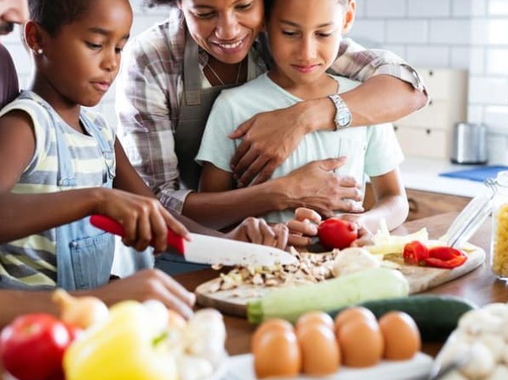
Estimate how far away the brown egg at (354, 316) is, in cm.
98.8
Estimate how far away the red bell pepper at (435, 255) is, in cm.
151.5
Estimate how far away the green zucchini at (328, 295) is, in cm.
119.6
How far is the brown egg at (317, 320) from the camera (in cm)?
98.5
